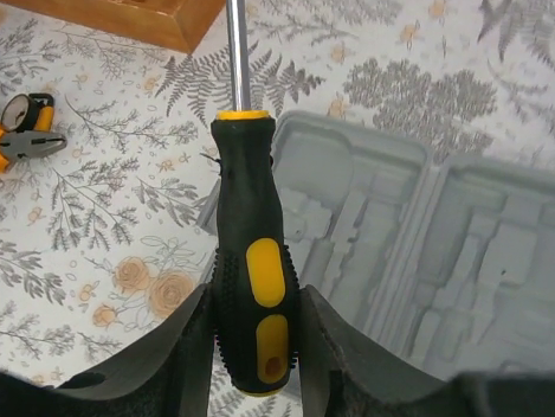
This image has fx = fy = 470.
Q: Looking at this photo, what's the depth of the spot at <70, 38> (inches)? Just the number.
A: 20
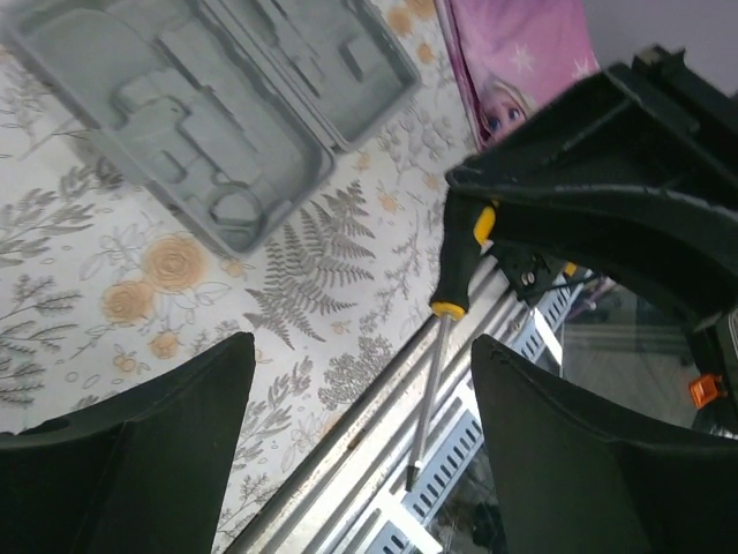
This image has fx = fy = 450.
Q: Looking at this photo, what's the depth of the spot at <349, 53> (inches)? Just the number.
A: 15
